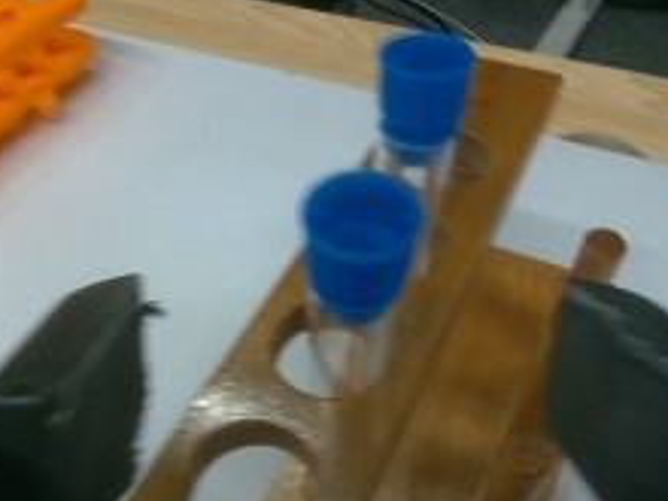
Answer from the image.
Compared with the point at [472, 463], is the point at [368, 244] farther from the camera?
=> No
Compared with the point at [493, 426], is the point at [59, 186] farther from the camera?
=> Yes
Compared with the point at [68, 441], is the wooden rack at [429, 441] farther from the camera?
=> Yes
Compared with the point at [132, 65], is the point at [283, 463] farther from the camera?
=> No
